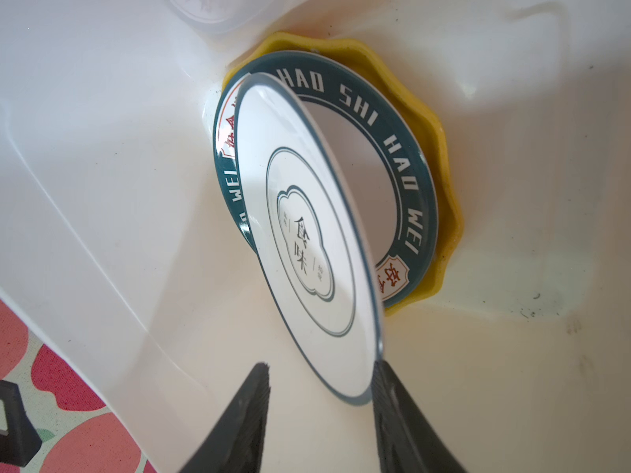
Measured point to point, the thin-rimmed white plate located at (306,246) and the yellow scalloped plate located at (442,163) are 8 cm apart.
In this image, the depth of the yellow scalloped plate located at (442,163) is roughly 13 cm.
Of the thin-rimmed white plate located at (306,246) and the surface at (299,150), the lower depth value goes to the surface at (299,150).
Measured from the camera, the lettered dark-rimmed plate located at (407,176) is 13 cm away.
